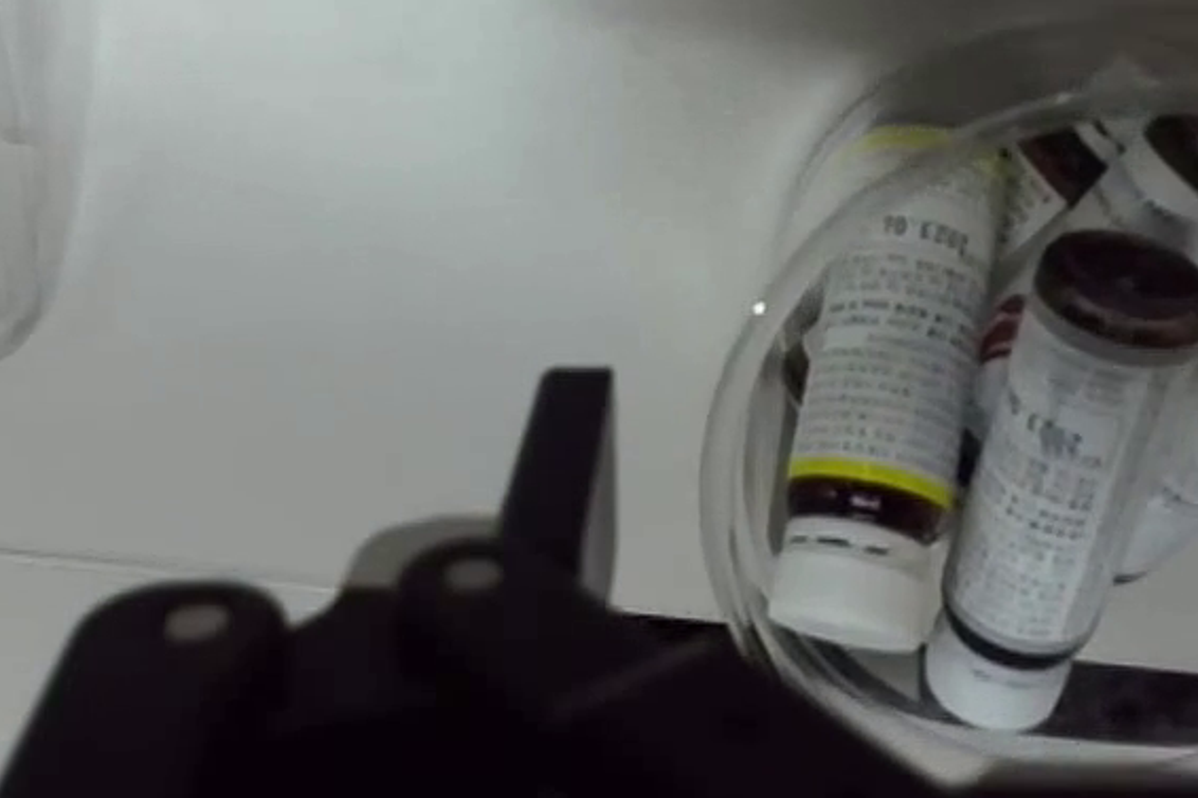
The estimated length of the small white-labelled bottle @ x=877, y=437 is 2.6 inches.
